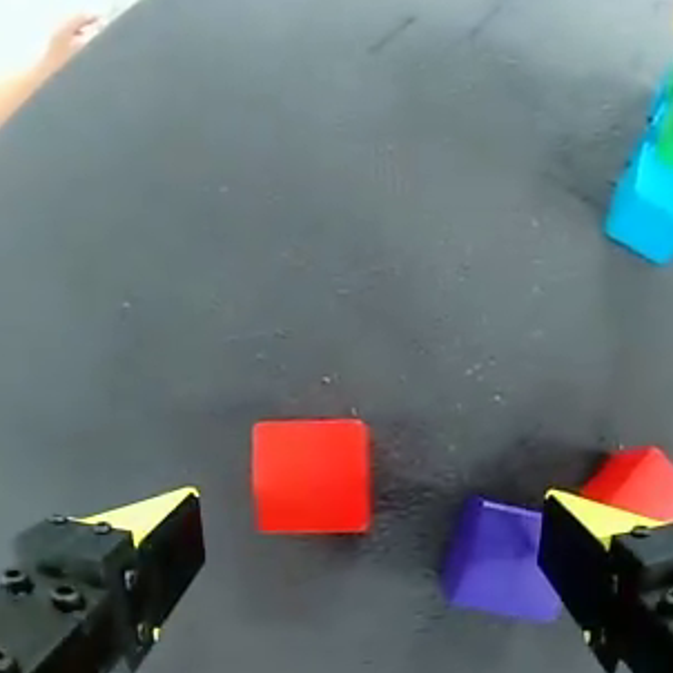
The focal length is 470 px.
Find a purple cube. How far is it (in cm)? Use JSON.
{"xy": [498, 558], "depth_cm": 11.0}
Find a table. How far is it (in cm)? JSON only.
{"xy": [304, 116], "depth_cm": 19.0}
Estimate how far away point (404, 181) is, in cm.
17.8
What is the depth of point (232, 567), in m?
0.135
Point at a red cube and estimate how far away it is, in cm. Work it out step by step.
Location: (313, 473)
Endpoints: (250, 476), (373, 476)
Size in pixels = 373 - 250 = 123 px
Real size ~ 3.2 cm
Distance = focal length * real size / size in pixels = 470 * 3.2 / 123 = 12.2 cm
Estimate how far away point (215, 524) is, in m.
0.139
